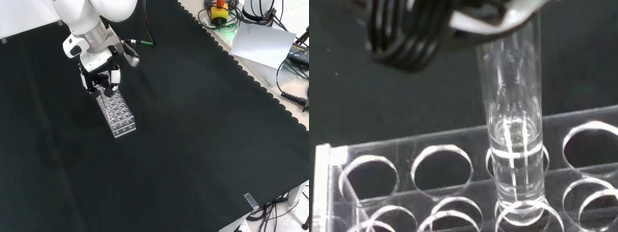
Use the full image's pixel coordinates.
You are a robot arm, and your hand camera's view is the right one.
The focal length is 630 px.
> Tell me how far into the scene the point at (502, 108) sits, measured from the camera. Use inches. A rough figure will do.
Maybe 7 in.
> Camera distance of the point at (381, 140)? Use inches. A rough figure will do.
12 in, roughly.
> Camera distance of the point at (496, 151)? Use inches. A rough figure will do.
About 8 in.
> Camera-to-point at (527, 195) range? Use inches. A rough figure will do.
Roughly 8 in.
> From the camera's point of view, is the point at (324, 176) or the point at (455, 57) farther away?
The point at (455, 57) lies farther out.
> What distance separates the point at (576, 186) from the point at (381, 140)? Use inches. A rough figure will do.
approx 5 in
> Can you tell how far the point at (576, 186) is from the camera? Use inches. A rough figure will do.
8 in from the camera.
